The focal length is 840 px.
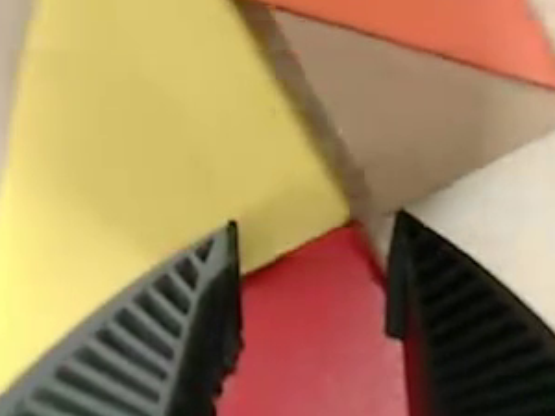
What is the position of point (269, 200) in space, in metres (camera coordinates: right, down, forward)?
(-0.001, -0.001, 0.114)

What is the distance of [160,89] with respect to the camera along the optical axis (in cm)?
10.9

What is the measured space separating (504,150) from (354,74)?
0.023 metres

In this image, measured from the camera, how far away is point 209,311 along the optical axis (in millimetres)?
106

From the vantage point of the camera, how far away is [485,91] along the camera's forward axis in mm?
109

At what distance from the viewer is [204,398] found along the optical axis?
4.07 inches

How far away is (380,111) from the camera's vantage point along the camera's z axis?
11.1 cm

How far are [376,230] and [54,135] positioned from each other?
4.5 centimetres

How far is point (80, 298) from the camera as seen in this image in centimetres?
12.1

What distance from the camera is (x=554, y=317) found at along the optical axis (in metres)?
0.126

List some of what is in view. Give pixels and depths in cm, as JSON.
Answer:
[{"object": "brown triangle", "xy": [409, 113], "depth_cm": 11.1}]

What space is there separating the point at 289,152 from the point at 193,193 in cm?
1.4

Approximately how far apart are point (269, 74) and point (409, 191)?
1.00 inches

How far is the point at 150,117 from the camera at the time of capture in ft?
0.363

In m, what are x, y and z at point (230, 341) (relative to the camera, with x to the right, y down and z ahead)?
(-0.006, 0.017, 0.113)
